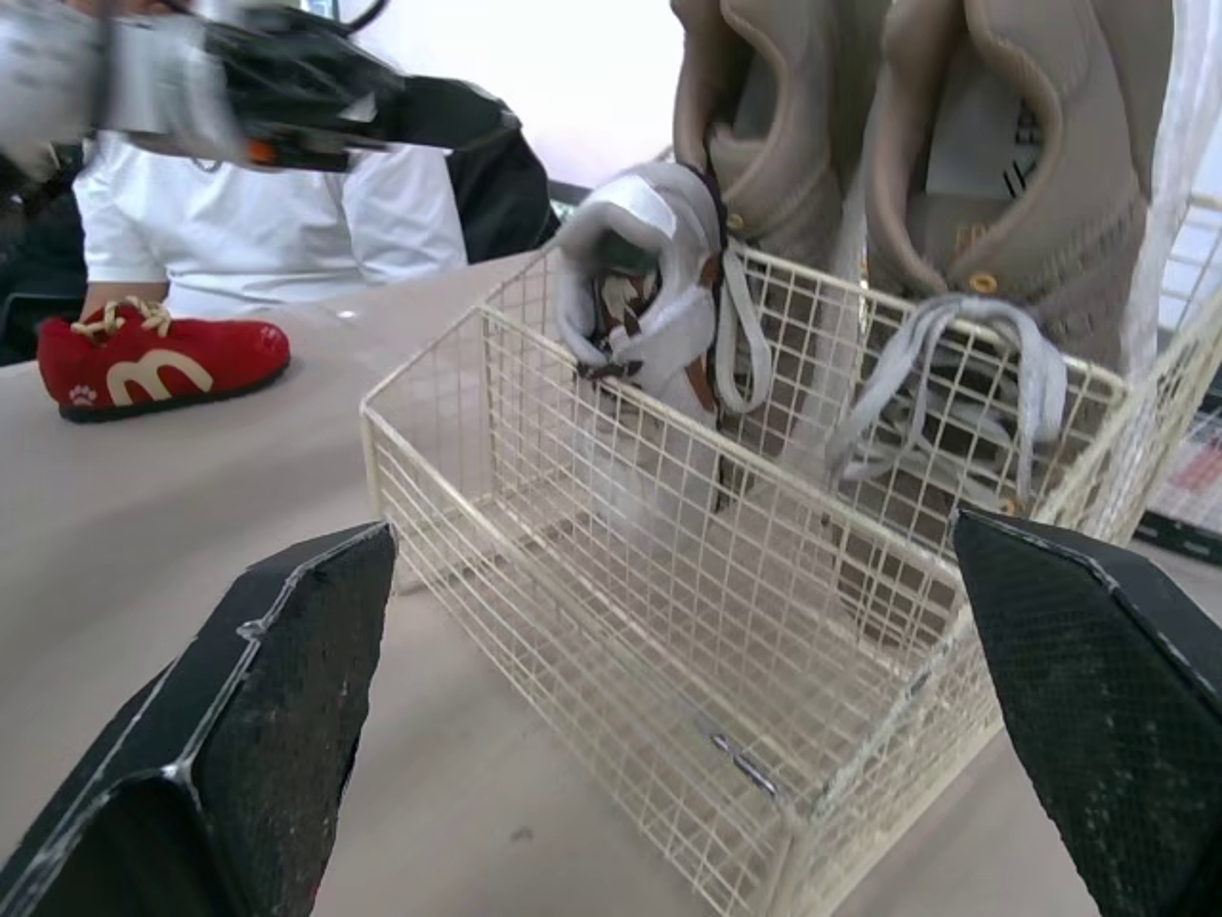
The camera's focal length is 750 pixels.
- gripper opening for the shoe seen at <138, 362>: 70 mm.
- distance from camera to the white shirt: 883 mm.
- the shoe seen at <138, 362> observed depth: 496 mm.
